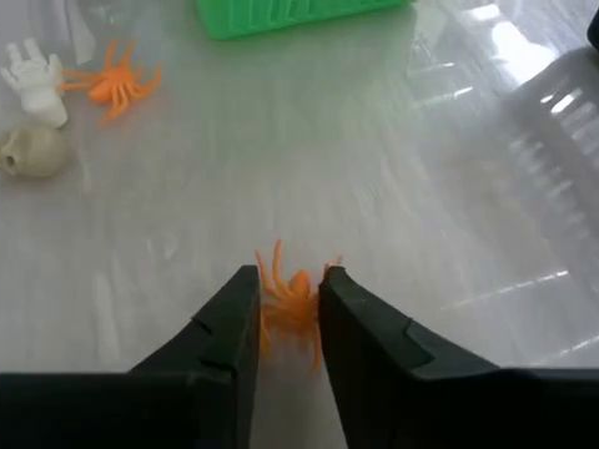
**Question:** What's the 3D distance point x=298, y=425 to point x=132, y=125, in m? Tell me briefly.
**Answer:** Taking depth into account, point x=298, y=425 and point x=132, y=125 are 0.103 m apart.

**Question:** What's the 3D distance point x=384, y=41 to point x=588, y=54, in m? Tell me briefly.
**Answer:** Taking depth into account, point x=384, y=41 and point x=588, y=54 are 0.079 m apart.

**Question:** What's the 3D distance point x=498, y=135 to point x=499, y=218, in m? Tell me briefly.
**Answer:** Taking depth into account, point x=498, y=135 and point x=499, y=218 are 0.033 m apart.

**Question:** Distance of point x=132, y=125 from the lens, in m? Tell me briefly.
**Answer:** Point x=132, y=125 has a depth from the camera of 0.129 m.

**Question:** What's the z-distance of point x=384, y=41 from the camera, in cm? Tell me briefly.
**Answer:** From where the picture was taken, point x=384, y=41 is about 15.9 cm away.

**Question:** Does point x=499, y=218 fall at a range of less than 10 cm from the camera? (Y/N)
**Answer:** N

